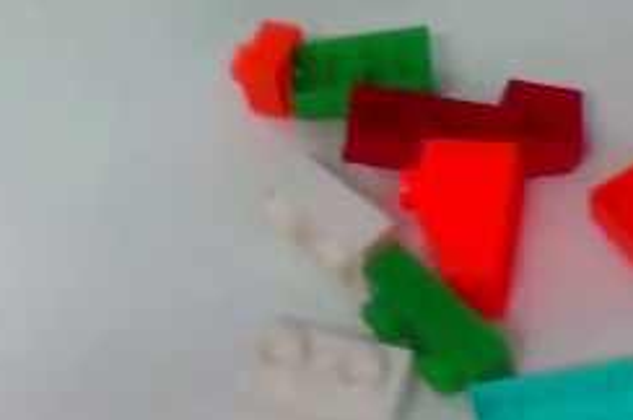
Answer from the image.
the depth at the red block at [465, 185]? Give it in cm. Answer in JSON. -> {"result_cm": 31.2}
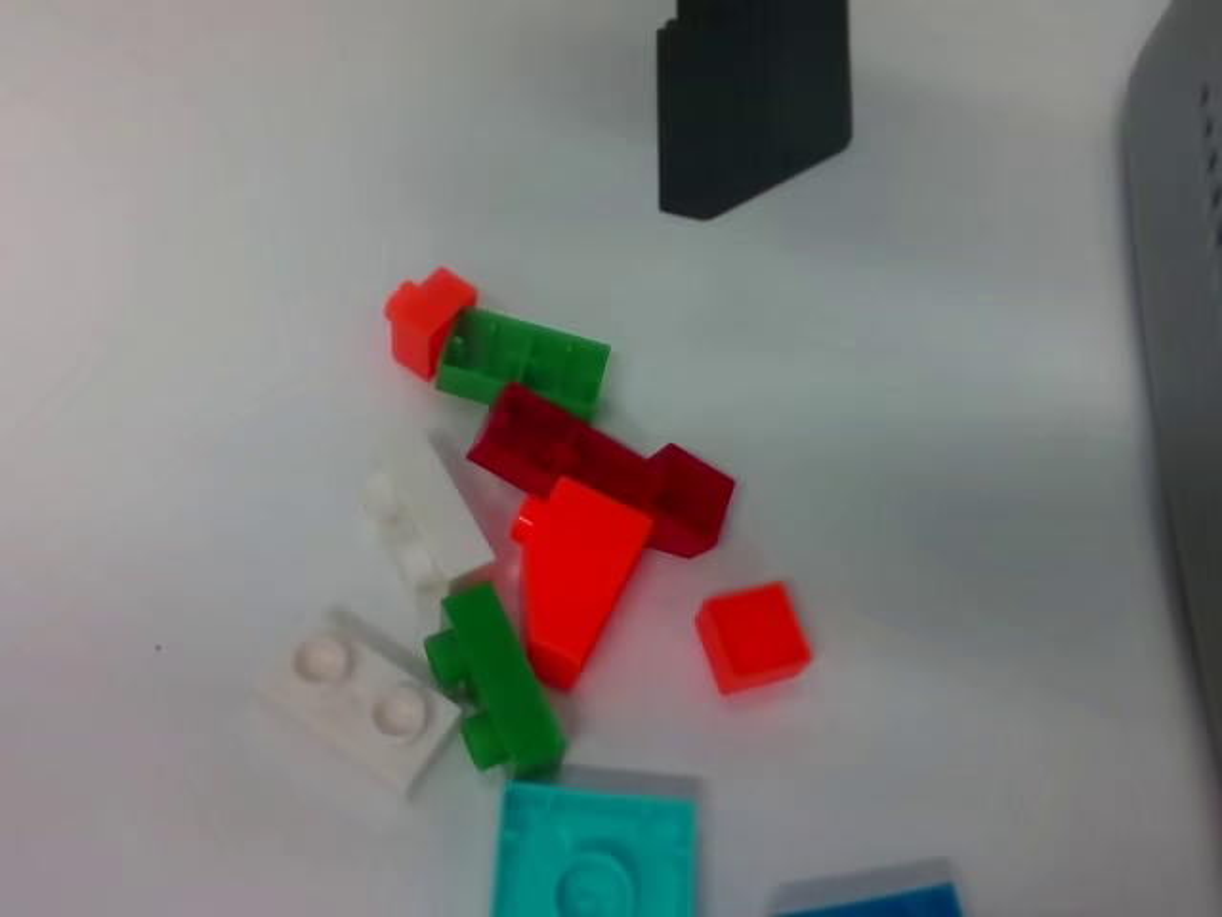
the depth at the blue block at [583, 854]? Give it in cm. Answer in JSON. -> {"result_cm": 18.4}
